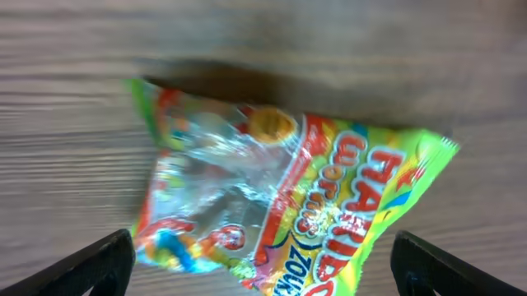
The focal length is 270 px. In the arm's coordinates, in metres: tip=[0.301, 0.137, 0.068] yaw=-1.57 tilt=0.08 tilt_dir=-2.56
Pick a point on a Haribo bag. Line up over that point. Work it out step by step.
Haribo bag: pixel (287, 189)
Going straight down, the gripper lands at: (257, 173)
Offset right in the image ≈ 0.015 m
Offset up in the image ≈ -0.009 m
Image right, in the arm's axes = (cos(yaw), sin(yaw)) = (cos(-1.57), sin(-1.57)) = (0.001, -1.000)
Image up, in the arm's axes = (-sin(yaw), cos(yaw)) = (1.000, 0.001)
Move = offset right × image right + offset up × image up = 0.015 × (0.001, -1.000) + (-0.009) × (1.000, 0.001) = (-0.009, -0.015) m
Target = tip + move = (0.301, 0.137) + (-0.009, -0.015) = (0.292, 0.122) m
Distance to move = √((-0.009)² + (-0.015)²) = 0.017 m
Already lined up (within 0.02 m)? 0.017 < 0.02, so yes
